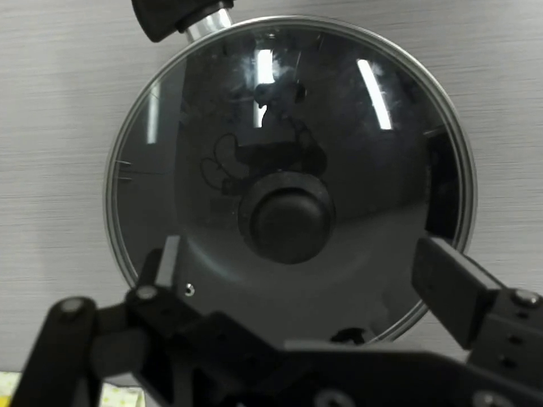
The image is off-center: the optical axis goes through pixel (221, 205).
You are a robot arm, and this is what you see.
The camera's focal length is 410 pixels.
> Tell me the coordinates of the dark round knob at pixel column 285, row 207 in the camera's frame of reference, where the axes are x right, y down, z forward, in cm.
3.7, 0.1, 23.9
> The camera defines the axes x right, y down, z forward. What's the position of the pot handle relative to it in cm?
-3.8, -12.1, 27.1
